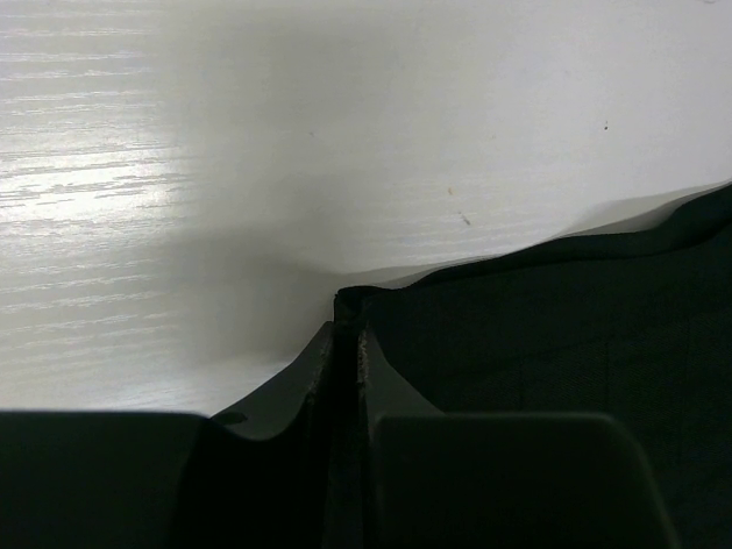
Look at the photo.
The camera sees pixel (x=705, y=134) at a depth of 18.2cm.
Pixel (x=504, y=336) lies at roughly 16.8cm from the camera.
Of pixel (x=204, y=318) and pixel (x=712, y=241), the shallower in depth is pixel (x=204, y=318).
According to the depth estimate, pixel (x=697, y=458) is 21.9cm from the camera.
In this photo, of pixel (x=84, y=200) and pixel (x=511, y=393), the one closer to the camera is pixel (x=84, y=200).
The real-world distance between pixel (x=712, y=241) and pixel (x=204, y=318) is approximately 19.9cm.
